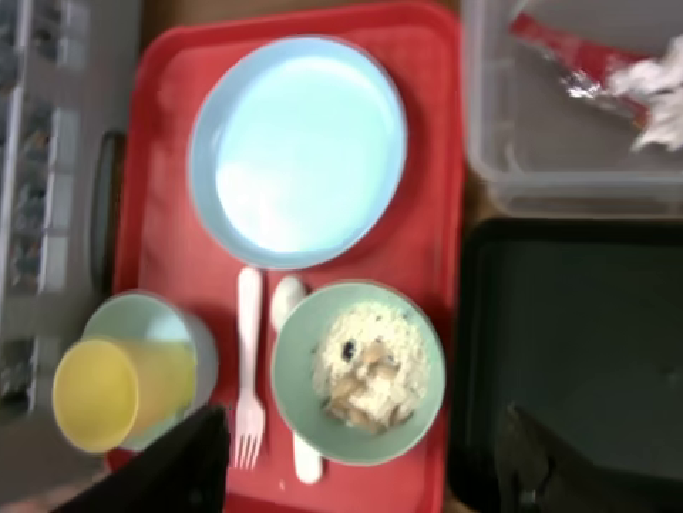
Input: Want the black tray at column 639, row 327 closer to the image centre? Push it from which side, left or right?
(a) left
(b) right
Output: (b) right
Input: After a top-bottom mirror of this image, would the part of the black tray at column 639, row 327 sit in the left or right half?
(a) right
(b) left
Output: (a) right
